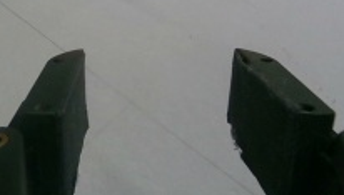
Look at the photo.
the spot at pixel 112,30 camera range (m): 0.233
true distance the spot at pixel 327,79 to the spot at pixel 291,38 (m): 0.033
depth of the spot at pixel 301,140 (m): 0.077
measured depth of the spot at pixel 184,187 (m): 0.178
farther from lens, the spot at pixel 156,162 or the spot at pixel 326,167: spot at pixel 156,162
